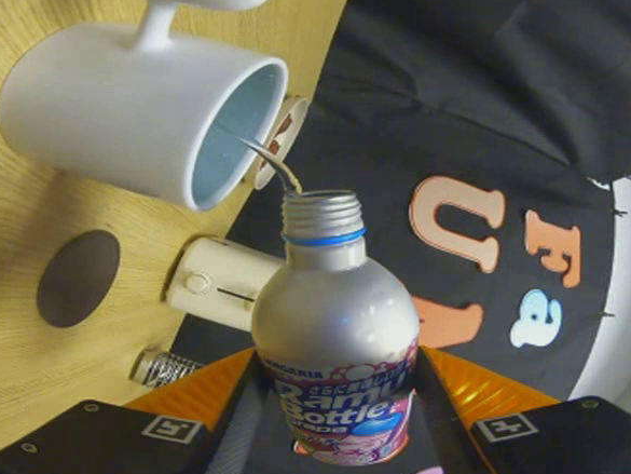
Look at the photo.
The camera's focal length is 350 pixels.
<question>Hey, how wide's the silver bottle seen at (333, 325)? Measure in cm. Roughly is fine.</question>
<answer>6cm</answer>
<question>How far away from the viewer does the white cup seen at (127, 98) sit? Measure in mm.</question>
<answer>89mm</answer>
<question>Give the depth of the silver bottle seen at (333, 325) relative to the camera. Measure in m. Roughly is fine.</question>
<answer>0.11m</answer>
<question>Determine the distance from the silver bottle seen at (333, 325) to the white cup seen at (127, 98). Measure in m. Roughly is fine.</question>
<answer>0.10m</answer>
